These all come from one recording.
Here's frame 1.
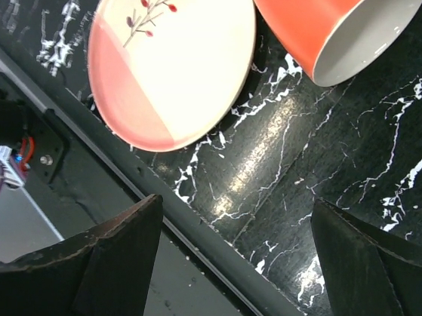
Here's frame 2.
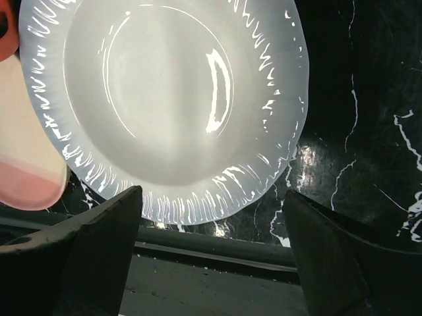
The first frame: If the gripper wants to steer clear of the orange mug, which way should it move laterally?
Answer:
left
